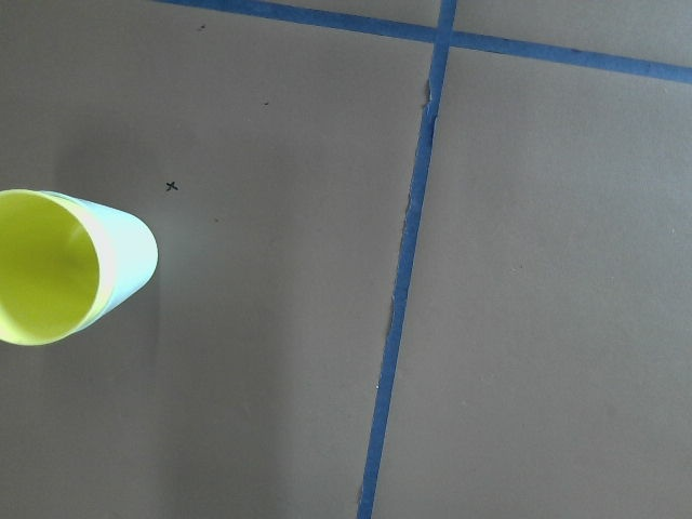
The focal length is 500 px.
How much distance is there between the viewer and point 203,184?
0.337m

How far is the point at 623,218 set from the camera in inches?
13.29

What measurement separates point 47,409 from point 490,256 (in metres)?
0.327

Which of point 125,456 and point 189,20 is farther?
point 125,456

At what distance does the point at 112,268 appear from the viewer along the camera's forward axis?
26.3cm

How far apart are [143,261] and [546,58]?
0.292 m

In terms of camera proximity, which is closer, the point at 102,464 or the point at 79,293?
the point at 79,293

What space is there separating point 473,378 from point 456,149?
158mm

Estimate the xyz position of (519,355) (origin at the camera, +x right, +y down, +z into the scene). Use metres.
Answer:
(0.119, 0.067, 0.346)

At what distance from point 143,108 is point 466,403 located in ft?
0.978

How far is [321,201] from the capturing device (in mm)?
338

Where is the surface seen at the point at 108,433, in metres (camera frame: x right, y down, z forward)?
(-0.168, 0.124, 0.352)

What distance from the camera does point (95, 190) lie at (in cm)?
33.8

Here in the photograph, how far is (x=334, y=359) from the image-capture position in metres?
0.347

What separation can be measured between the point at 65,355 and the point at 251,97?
220 mm

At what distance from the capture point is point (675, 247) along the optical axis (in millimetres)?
339

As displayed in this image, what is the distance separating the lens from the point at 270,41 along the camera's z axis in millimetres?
329

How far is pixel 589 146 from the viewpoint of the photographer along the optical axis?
13.13 inches

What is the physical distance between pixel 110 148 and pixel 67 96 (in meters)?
0.044

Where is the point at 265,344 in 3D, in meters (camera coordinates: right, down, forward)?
(-0.057, 0.060, 0.346)
